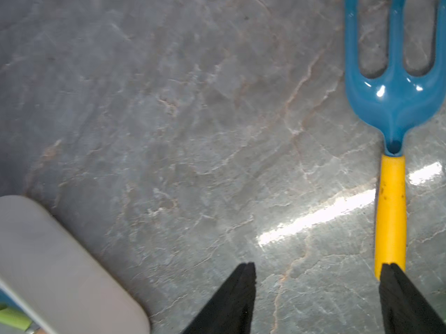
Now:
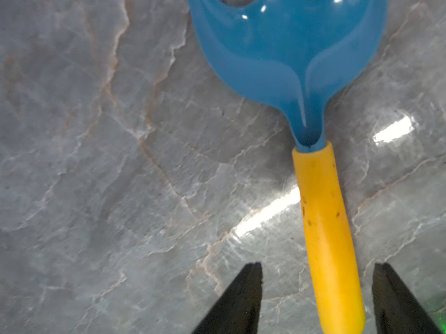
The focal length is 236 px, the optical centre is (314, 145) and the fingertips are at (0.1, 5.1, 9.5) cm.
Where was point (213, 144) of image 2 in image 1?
[333, 144]
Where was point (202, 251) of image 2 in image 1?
[305, 210]
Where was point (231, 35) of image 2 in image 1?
[362, 89]
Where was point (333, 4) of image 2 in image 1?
[419, 85]
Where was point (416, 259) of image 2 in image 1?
[444, 245]
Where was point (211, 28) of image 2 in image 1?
[353, 84]
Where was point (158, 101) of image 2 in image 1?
[311, 116]
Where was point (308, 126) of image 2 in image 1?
[393, 143]
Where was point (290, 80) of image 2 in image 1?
[388, 117]
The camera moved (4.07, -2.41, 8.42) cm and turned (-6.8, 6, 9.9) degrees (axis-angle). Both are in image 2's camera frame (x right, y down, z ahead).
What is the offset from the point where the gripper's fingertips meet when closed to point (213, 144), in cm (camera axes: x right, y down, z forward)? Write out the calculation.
In image 1: (333, 144)
Lens distortion: small
Corrected for the turn = (333, 144) rotated by (6.8, -6, -9.9) degrees = (306, 115)
Disparity in x = 306 - 213 = 93 px
Pixels from centre = 306 - 314 = -8 px
Depth = (focal length × move right - pixels from centre × move ahead) / disparity = (236 × 4.07 - (-8) × 8.42) / 93 = (960.52 - (-67.36)) / 93 = 1027.88 / 93 = 11.1 cm
Right of the camera = (x - centre x) × depth / focal length = (213 - 314) × 11.1 / 236 = -4.8 cm
Down from the camera = (y - centre y) × depth / focal length = (144 - 145) × 11.1 / 236 = 0.0 cm
Offset = (right, down, depth) - fingertips = (-4.8, 0.0, 11.1) - (0.1, 5.1, 9.5) = (-4.9, -5.1, 1.6) cm
Between the fingers? no
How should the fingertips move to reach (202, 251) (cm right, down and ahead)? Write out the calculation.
In image 1: (305, 210)
Lens distortion: small
Corrected for the turn = (305, 210) rotated by (6.8, -6, -9.9) degrees = (289, 184)
Disparity in x = 289 - 202 = 87 px
Pixels from centre = 289 - 314 = -25 px
Depth = (focal length × move right - pixels from centre × move ahead) / disparity = (236 × 4.07 - (-25) × 8.42) / 87 = (960.52 - (-210.5)) / 87 = 1171.02 / 87 = 13.5 cm
Right of the camera ≈ -6.4 cm
Down from the camera ≈ 5.6 cm
Offset = (right, down, depth) - fingertips = (-6.4, 5.6, 13.5) - (0.1, 5.1, 9.5) = (-6.5, 0.5, 4.0) cm
Between the fingers? no
